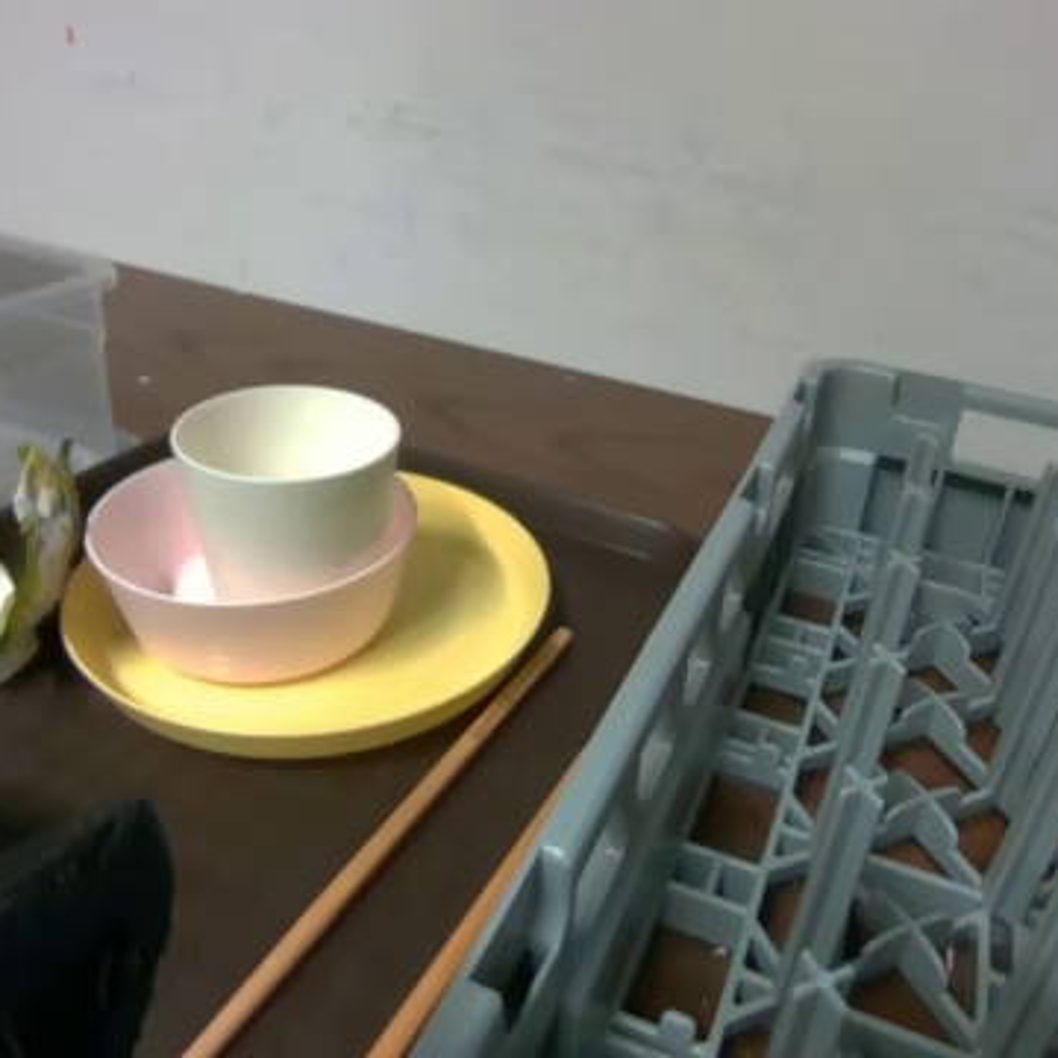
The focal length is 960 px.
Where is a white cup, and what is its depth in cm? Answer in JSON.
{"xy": [286, 451], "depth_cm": 35.5}
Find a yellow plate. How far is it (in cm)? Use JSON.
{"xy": [448, 645], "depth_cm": 37.6}
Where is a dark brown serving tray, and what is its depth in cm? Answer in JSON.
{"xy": [30, 747], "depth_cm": 31.4}
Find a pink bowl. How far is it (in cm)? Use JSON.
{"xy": [265, 642], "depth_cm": 32.9}
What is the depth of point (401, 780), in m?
0.32
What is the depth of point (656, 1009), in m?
0.25
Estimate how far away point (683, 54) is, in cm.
54.7
